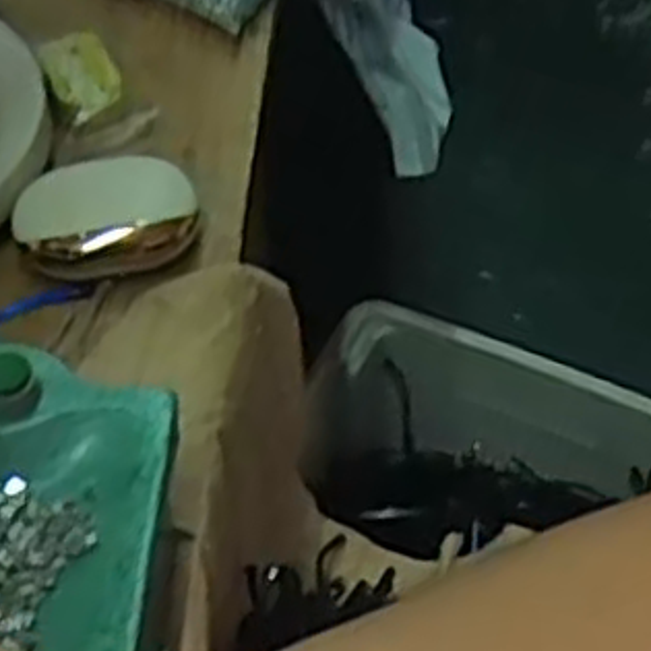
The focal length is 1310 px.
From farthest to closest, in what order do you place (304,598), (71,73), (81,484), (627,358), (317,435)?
(627,358), (317,435), (304,598), (71,73), (81,484)

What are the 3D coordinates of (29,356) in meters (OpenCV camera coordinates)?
(-0.114, 0.012, 0.515)

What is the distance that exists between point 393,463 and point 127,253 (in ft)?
2.231

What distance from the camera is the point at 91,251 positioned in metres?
0.630

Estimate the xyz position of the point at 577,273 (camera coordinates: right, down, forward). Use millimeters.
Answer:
(321, -66, 1643)

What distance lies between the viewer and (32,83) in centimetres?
68.1

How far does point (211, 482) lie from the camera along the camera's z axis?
0.580m

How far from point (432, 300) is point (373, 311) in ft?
1.693

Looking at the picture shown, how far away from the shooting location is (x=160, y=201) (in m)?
0.658

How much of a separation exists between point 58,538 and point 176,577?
7.1 cm

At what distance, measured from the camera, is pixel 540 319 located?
164.2 centimetres

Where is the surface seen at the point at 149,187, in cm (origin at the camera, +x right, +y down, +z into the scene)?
(-8.7, -6.9, 65.4)

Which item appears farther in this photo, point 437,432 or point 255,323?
point 437,432

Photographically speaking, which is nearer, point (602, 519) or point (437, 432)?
point (602, 519)

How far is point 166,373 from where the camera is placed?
59.6 cm

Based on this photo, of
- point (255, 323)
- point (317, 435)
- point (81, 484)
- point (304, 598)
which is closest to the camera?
point (81, 484)

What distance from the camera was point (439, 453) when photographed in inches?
50.43

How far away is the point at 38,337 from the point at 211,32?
229 millimetres

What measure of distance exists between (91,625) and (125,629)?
1.2 centimetres

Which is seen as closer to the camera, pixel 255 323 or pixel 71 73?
pixel 255 323

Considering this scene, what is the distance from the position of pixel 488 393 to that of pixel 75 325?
0.633m

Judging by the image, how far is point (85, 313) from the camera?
0.627 metres

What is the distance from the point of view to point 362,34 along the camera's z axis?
0.983 metres
